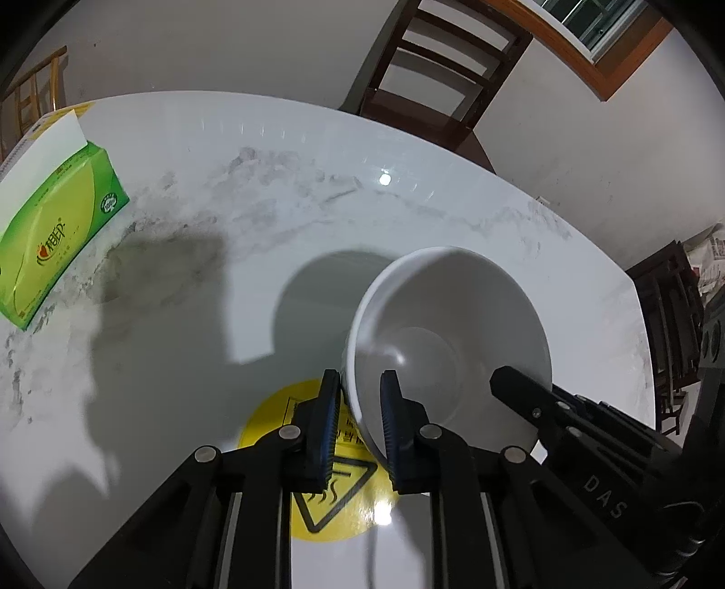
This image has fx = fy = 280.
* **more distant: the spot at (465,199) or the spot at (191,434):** The spot at (465,199).
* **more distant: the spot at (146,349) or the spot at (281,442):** The spot at (146,349).
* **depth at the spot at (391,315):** 0.151 m.
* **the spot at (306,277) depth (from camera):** 0.171 m.
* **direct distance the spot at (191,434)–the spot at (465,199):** 0.302 m.
